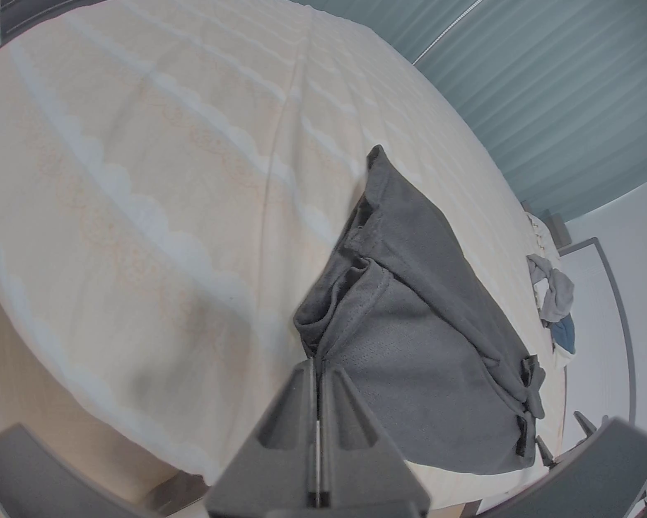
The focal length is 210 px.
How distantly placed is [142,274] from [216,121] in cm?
10.8

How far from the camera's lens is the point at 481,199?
15.79 inches

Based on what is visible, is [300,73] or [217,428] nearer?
[217,428]

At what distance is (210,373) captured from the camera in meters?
0.07

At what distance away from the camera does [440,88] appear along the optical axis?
41.47 inches

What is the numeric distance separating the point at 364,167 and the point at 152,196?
6.57 inches

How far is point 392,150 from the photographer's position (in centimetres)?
23.3

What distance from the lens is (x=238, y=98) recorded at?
0.13 m

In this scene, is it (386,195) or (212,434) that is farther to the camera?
(386,195)

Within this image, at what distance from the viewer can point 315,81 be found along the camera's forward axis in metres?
0.20

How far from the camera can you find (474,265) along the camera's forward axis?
0.827ft

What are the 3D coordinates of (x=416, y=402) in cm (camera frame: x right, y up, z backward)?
(6.8, -10.3, -13.1)

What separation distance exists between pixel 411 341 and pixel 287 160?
15.0 cm

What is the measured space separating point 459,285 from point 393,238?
0.09 m

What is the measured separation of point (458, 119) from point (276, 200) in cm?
102.0

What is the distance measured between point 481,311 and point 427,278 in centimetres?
10.5

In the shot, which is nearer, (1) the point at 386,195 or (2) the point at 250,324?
(2) the point at 250,324

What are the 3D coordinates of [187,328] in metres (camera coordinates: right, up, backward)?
(-0.055, -0.029, -0.076)

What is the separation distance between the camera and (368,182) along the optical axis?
15.3 cm

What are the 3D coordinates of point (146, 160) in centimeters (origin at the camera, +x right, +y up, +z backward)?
(-9.1, 5.1, -8.4)

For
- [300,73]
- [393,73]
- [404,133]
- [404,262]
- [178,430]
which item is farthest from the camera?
[393,73]

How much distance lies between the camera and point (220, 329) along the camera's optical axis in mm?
83

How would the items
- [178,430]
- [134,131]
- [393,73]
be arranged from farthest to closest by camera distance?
[393,73] → [134,131] → [178,430]
